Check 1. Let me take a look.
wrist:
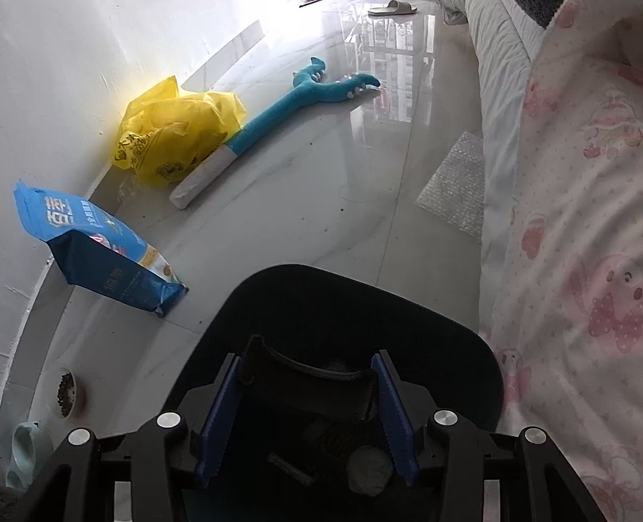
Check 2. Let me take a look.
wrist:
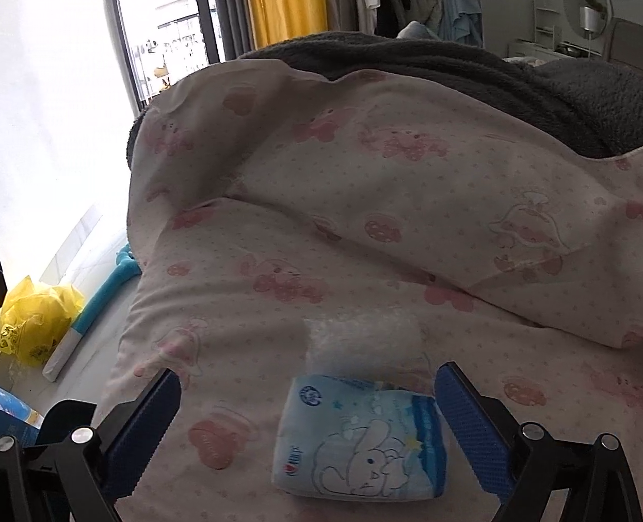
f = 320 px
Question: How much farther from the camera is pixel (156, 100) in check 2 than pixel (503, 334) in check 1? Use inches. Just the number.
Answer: 3.2

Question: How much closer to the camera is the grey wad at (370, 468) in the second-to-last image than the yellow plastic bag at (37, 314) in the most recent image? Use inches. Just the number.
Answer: 11.5

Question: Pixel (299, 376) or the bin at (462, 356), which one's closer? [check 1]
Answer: pixel (299, 376)

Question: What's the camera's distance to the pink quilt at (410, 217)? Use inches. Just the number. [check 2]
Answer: 8.5

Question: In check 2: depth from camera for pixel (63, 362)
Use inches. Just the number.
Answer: 26.2

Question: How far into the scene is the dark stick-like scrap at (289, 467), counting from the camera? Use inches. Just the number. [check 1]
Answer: 14.1

